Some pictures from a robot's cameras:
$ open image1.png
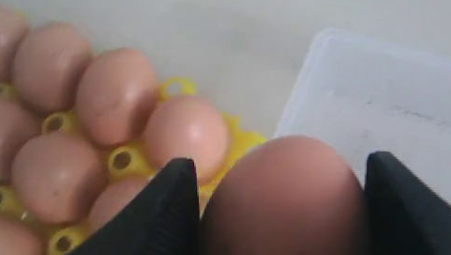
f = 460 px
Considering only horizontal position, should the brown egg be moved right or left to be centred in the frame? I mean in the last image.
Right
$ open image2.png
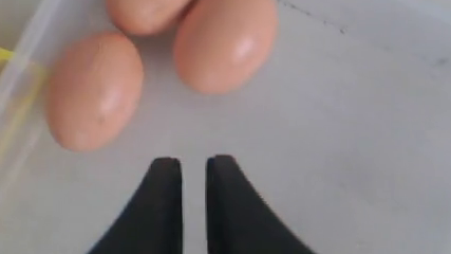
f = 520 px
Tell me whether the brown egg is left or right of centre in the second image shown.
Left
